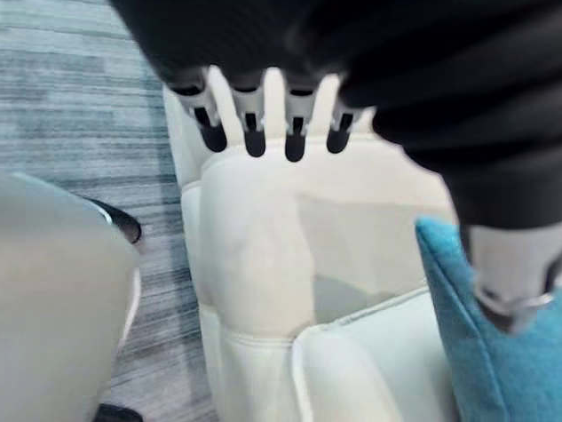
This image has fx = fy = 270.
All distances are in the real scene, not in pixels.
- How distant is the point at <59, 407> from the point at <460, 209>?
- That's roughly 23.9 centimetres.
- Which is further off, the point at <506, 177> or the point at <59, 407>?
- The farther one is the point at <59, 407>.
- Is the point at <24, 393> more than 6 centimetres from where the picture was taken? True or false?
- True.
